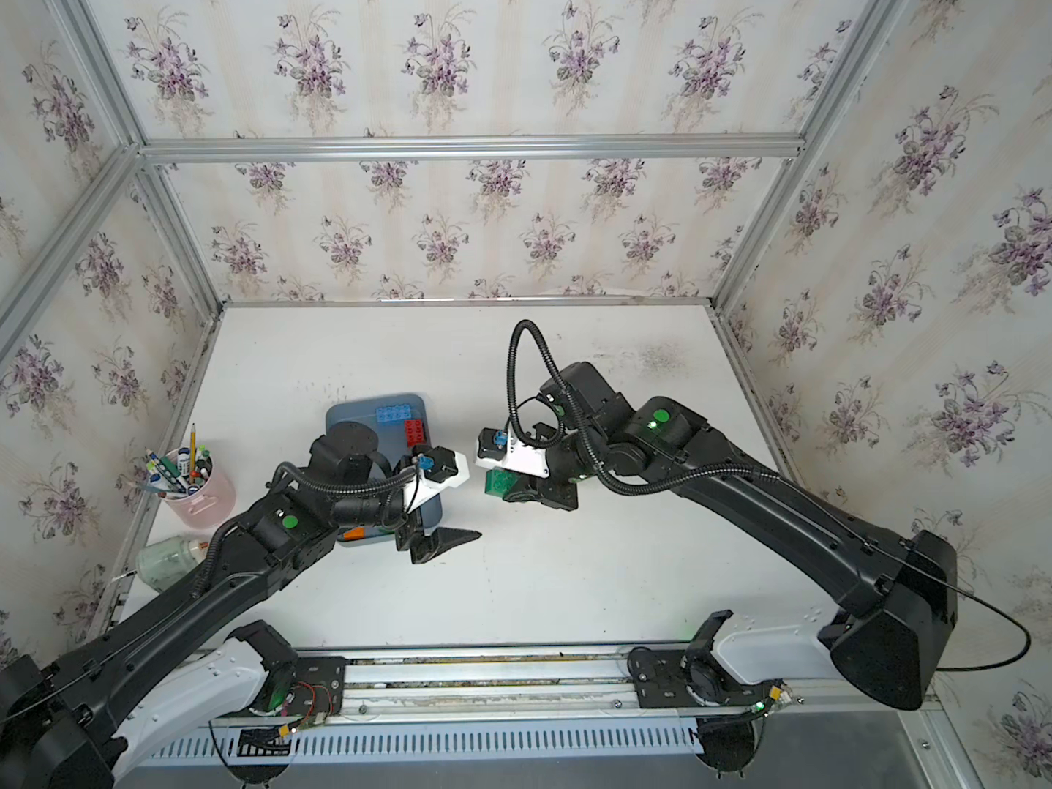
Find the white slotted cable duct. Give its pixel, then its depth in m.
(246, 743), 0.728 m
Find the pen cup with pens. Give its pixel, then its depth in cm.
(194, 487), 82.1 cm
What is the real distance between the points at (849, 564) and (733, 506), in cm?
9.1
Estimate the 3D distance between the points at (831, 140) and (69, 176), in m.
1.264
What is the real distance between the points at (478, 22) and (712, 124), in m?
0.464
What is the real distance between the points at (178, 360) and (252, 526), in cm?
73.0
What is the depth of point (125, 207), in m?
0.986
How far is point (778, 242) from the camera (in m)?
1.086
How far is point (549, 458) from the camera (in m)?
0.651
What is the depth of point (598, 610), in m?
0.824
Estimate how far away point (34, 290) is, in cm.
70.7
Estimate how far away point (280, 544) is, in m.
0.530
